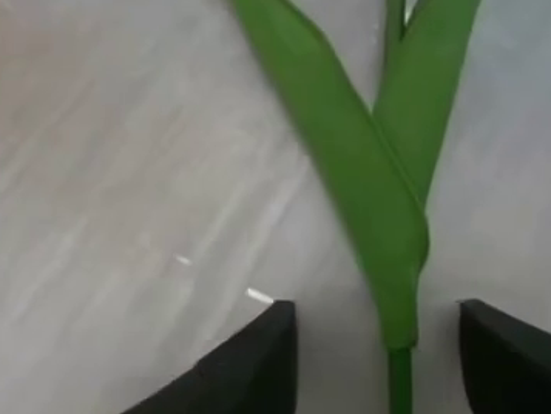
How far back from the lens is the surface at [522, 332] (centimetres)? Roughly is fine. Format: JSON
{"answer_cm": 8}
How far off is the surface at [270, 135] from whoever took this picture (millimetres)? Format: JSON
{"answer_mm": 119}
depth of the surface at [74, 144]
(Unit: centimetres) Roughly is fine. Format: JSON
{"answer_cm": 13}
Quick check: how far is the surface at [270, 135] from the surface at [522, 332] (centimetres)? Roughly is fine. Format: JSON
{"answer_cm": 7}
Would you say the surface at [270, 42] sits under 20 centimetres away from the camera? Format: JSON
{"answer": true}
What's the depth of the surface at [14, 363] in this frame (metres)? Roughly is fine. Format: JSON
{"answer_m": 0.12}
